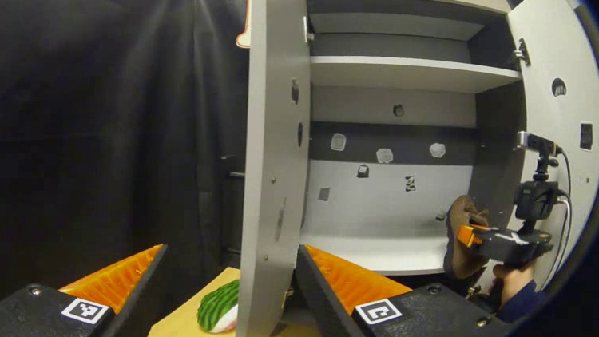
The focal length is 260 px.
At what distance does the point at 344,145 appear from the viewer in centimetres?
64.5

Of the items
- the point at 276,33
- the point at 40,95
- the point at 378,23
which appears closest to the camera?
the point at 276,33

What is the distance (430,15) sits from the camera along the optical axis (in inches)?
16.53

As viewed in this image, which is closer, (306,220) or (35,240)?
(35,240)

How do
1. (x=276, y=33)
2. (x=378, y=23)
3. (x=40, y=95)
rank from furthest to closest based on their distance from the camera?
(x=378, y=23)
(x=40, y=95)
(x=276, y=33)

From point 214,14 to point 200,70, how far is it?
0.280 m

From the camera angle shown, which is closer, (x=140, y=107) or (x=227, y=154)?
(x=140, y=107)

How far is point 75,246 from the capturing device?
1.433 feet

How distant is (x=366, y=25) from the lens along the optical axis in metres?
0.523

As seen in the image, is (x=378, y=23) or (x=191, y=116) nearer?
(x=378, y=23)

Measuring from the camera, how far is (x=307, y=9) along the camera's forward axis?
1.475ft

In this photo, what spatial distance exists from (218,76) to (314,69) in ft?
1.821

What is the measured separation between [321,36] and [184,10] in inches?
23.28

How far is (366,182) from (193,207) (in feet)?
1.929

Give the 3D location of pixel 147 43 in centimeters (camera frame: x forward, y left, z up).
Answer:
(58.8, 44.9, 43.3)

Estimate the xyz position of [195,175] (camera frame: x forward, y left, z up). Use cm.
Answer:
(85.3, 36.6, -3.4)

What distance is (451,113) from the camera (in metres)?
0.582

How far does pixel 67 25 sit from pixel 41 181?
453 millimetres

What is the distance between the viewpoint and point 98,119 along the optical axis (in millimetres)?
480

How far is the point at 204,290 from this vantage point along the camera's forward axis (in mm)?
833

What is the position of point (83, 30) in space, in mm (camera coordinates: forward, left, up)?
(374, 522, 387)

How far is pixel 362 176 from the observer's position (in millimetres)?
659

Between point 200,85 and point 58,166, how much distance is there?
1.945 feet
